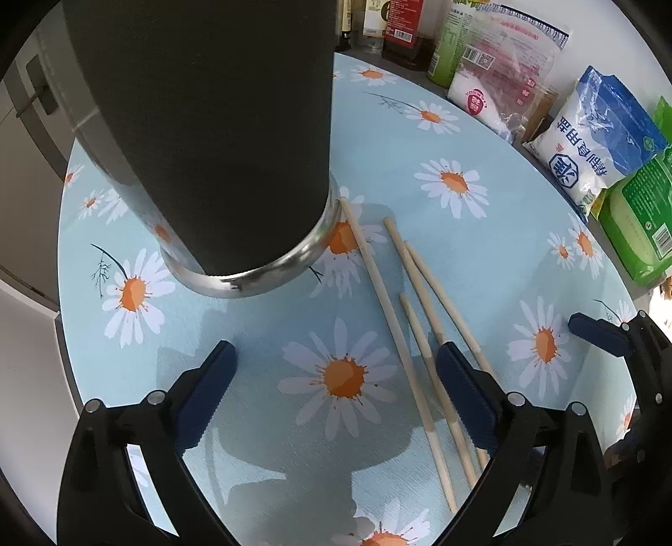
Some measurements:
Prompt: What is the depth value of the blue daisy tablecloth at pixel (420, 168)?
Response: 17.5 centimeters

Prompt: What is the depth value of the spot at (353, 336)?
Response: 12.3 centimeters

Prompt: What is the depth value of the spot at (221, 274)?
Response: 12.0 centimeters

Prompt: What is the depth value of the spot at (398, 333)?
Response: 12.5 centimeters

